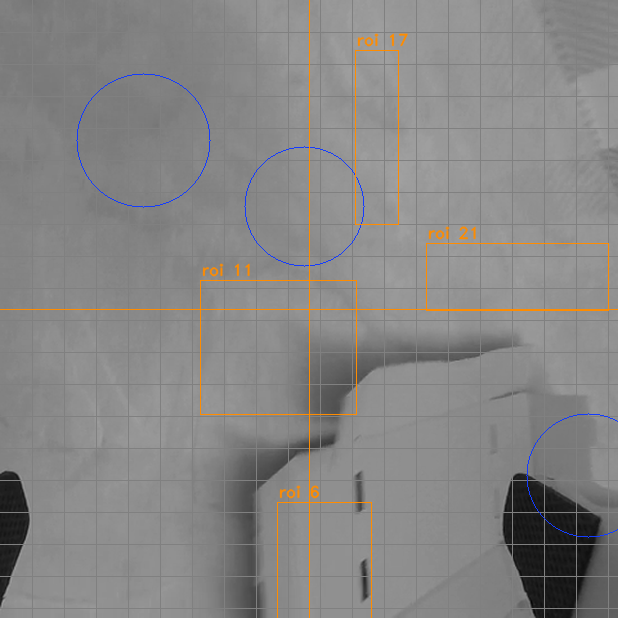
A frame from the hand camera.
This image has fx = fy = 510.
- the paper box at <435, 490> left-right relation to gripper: Right
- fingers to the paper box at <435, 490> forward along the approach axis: 15.8 cm
